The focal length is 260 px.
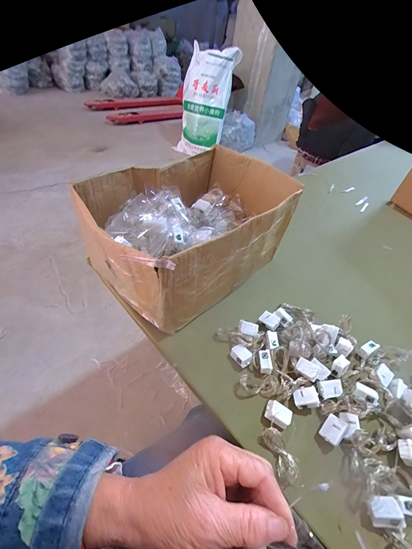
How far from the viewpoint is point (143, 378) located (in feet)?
2.656

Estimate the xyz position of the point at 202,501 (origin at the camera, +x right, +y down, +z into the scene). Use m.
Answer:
(-0.002, 0.144, 0.164)

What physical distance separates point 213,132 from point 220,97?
18.1 centimetres

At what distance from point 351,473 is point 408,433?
0.075 metres

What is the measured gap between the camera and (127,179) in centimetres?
36.0

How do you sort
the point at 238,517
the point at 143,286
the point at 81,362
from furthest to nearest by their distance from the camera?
1. the point at 81,362
2. the point at 143,286
3. the point at 238,517

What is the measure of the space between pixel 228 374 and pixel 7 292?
96.7cm

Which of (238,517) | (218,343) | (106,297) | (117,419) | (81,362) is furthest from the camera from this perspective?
(106,297)

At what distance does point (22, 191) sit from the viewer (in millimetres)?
1537

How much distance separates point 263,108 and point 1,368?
72.87 inches

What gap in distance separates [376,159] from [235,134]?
3.342 feet

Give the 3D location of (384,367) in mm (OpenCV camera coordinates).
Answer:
(225, 118, 326)

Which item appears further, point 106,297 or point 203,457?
point 106,297

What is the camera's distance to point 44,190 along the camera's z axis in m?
1.572

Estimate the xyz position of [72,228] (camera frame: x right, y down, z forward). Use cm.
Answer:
(-64.2, -22.4, 124.7)

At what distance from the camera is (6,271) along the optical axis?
1.020 m

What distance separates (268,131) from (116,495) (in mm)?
2034

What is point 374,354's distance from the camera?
1.124ft

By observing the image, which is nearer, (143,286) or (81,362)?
(143,286)

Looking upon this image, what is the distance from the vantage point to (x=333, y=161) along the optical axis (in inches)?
31.12

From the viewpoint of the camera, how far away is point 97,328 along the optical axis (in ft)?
3.053

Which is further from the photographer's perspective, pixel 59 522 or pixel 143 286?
pixel 143 286

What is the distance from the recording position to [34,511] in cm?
17.6
